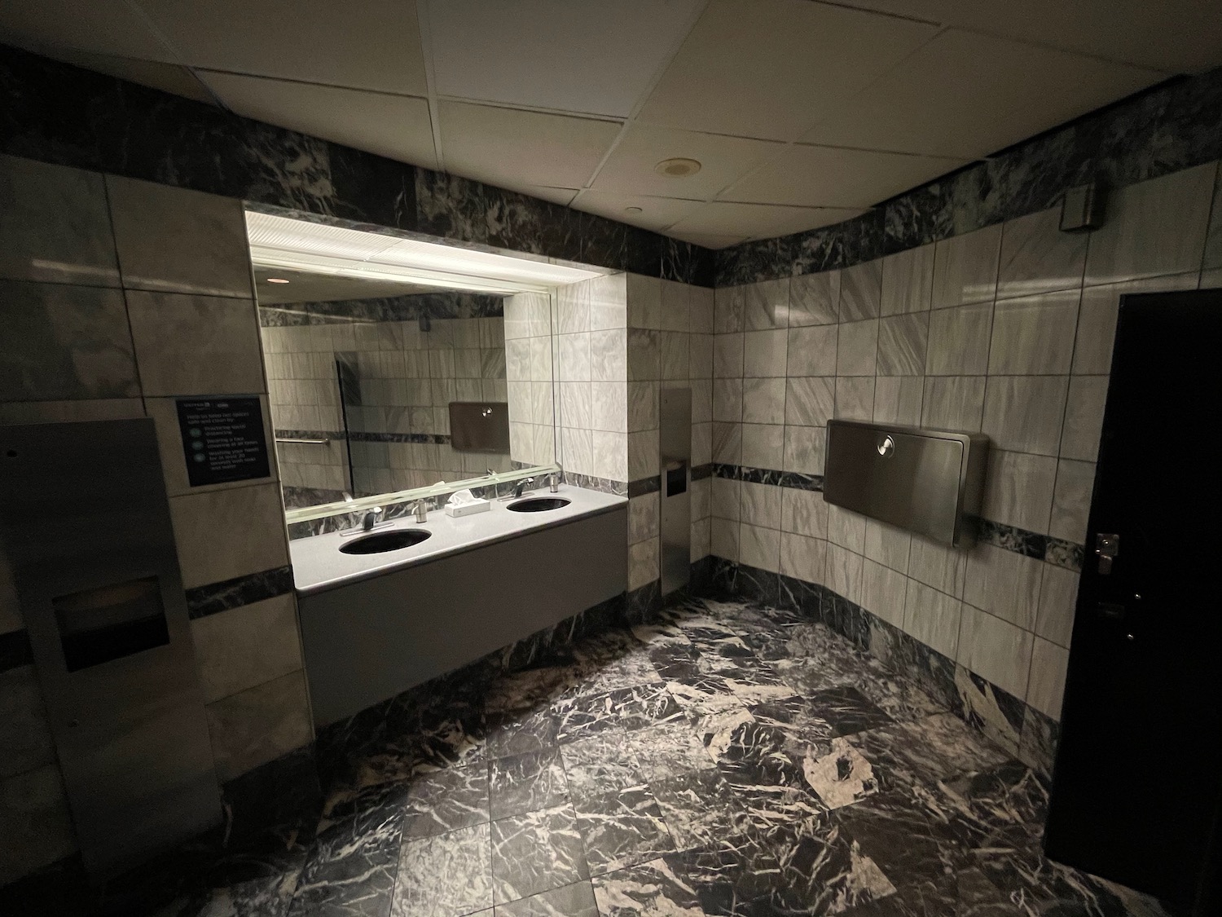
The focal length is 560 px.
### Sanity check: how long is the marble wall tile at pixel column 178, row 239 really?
approximately 0.34 meters

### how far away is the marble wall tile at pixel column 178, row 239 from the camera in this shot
approximately 1.21 meters

